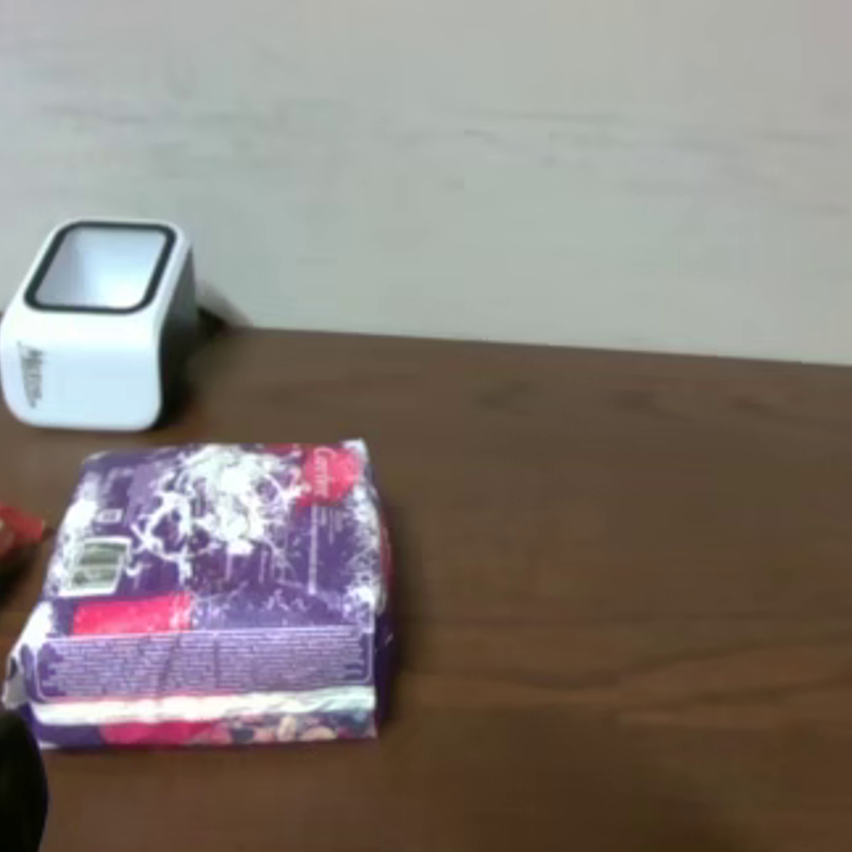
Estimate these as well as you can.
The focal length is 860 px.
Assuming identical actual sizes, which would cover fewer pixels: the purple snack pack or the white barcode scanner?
the white barcode scanner
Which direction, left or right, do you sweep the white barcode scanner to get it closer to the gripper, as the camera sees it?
right
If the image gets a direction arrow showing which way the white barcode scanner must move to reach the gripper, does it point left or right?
right
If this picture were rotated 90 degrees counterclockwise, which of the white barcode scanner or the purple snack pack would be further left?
the white barcode scanner
